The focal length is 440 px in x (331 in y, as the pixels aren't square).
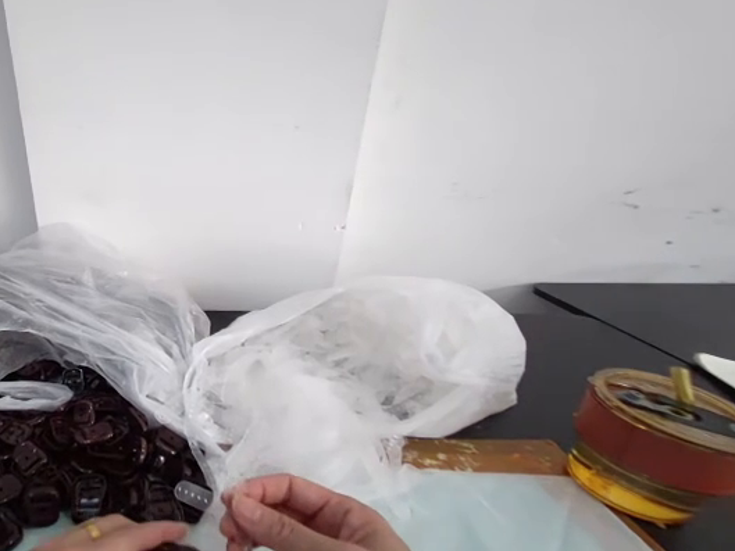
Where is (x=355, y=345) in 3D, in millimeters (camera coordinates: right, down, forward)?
(-16, 103, 556)

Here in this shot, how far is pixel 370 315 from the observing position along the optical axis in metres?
0.562

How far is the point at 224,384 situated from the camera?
0.408 metres

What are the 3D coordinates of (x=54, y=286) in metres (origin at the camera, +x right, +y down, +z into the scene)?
(-0.313, 0.027, 0.400)

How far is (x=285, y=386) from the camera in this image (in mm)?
424

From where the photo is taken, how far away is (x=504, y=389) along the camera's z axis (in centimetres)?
50.2

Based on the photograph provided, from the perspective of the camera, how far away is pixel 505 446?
1.761 ft

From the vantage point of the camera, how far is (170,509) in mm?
333

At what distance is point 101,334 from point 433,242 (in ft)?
1.939

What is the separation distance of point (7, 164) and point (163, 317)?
361mm

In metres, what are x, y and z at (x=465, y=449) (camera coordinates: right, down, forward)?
(0.072, 0.203, 0.514)

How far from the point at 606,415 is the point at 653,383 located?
0.064 metres

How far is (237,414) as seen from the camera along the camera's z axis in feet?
1.312

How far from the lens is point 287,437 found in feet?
1.295

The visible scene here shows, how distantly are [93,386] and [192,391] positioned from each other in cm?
11.6

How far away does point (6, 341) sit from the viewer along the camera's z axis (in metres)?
0.392
